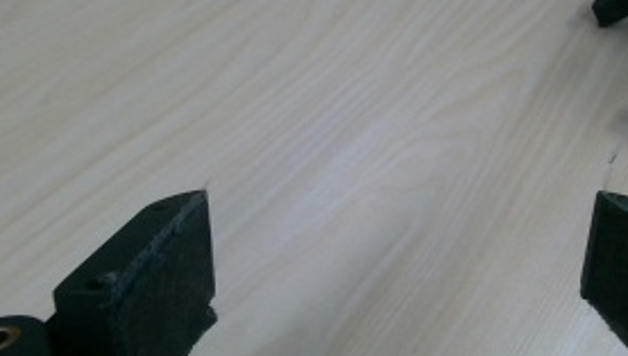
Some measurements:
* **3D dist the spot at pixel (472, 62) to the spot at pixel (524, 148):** 6.5 cm
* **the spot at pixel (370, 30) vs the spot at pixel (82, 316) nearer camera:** the spot at pixel (82, 316)
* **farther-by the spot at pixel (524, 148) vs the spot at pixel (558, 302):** 4.4 cm
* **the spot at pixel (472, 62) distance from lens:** 28.9 cm
